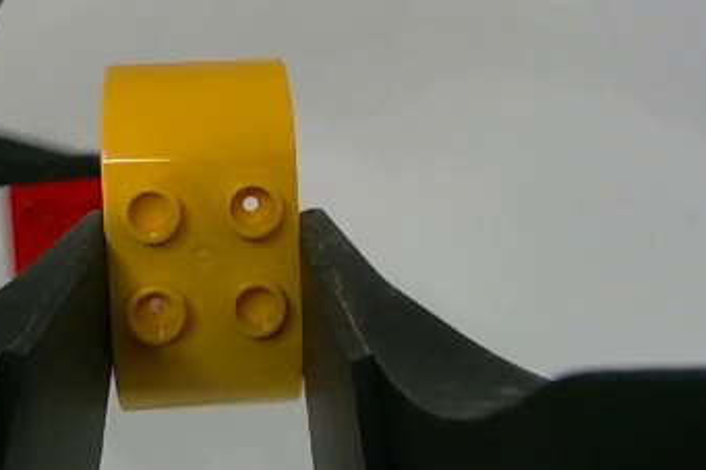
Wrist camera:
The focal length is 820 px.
the yellow lego near (x=201, y=208) length: 55 millimeters
the yellow lego near (x=201, y=208) breadth: 31 millimeters
